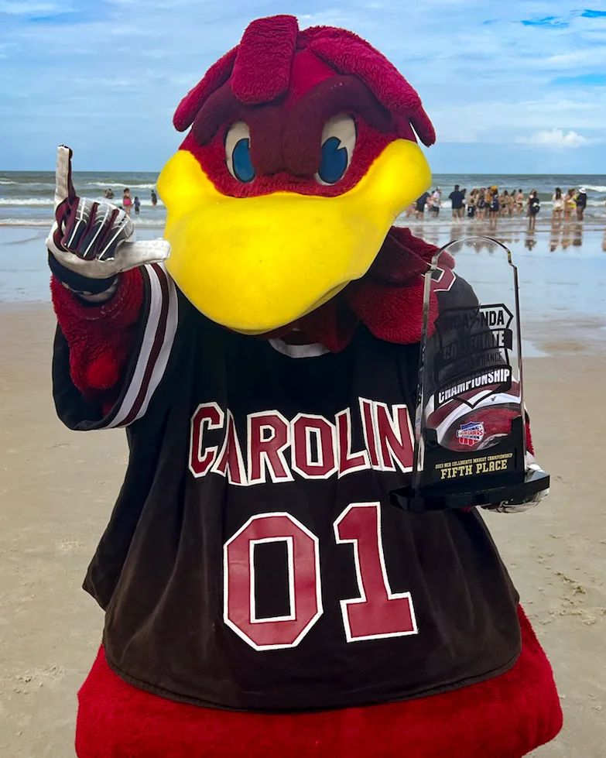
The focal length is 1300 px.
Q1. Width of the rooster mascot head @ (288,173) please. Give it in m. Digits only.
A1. 0.46

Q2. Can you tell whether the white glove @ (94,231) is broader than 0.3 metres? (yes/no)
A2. No.

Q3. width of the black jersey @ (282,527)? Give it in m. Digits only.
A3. 0.77

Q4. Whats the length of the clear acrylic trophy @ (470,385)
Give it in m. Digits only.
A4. 0.38

